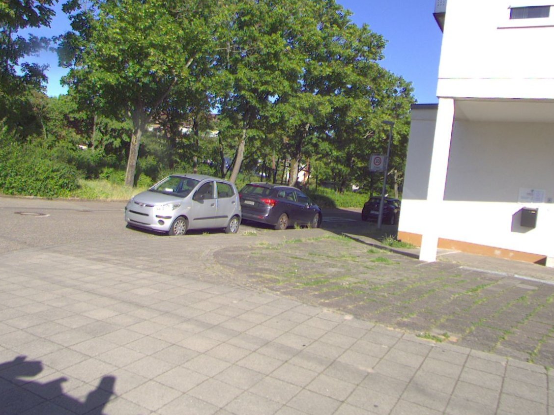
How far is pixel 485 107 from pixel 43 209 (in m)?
12.5

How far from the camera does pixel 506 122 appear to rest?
12566 millimetres

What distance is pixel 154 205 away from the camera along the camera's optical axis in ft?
37.9

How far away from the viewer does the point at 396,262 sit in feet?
33.5

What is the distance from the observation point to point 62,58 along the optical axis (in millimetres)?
17180

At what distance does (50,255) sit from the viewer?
7.69 metres

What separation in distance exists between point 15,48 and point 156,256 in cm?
1722

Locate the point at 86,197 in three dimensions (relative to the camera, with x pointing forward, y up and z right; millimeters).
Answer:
(18179, 370, -7249)

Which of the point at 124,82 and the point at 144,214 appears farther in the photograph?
the point at 124,82

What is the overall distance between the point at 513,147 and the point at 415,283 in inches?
261

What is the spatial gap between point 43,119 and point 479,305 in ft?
138

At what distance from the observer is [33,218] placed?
1191 centimetres

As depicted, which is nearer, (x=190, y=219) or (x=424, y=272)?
(x=424, y=272)

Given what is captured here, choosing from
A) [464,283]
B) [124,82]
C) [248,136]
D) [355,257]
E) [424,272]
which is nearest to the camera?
[464,283]

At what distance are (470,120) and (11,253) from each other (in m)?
11.1

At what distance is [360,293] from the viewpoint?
21.5ft

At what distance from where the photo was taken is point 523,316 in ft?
20.5

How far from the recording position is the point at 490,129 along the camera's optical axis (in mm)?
12913

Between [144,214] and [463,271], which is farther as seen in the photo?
[144,214]

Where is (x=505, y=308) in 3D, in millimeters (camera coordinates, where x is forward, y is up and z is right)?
(6670, -1295, 3049)

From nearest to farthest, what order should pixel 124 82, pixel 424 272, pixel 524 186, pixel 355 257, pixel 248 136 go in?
pixel 424 272, pixel 355 257, pixel 524 186, pixel 124 82, pixel 248 136

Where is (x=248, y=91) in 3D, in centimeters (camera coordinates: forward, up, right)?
(2632, 609, -158)

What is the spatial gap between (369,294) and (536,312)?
2.18m
